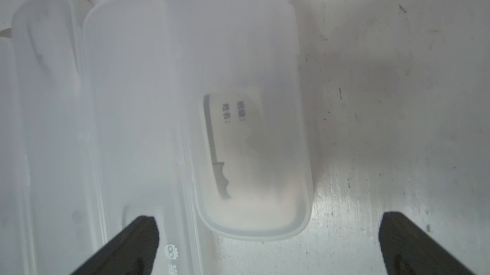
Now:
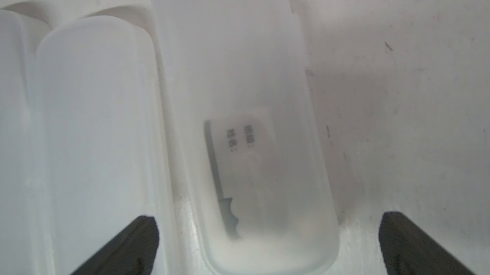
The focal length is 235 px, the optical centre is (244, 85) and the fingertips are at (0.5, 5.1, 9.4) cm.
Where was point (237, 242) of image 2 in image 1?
[227, 200]
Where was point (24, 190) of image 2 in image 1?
[78, 144]
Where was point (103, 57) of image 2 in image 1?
[137, 29]
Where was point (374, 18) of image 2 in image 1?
out of view
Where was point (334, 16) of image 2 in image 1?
out of view
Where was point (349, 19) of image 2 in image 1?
out of view
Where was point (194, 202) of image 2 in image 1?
[195, 163]
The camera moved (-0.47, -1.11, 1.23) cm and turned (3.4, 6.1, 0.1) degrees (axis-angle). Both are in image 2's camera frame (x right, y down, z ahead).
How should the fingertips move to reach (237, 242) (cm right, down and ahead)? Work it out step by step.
In image 1: (227, 200)
Lens distortion: small, but non-square pixels can throw off triangulation
Depth ≈ 13.2 cm
Right of the camera ≈ -0.4 cm
Down from the camera ≈ 8.3 cm
Offset = (right, down, depth) - fingertips = (-0.4, 8.3, 13.2) - (0.5, 5.1, 9.4) = (-0.9, 3.2, 3.8) cm
Would closing now pinch that exact spot? no
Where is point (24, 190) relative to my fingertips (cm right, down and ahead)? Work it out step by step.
In image 1: (78, 144)
Lens distortion: small, but non-square pixels can throw off triangulation
Depth ≈ 16.1 cm
Right of the camera ≈ -15.2 cm
Down from the camera ≈ 6.8 cm
Offset = (right, down, depth) - fingertips = (-15.2, 6.8, 16.1) - (0.5, 5.1, 9.4) = (-15.7, 1.7, 6.7) cm
Would closing now pinch that exact spot? no
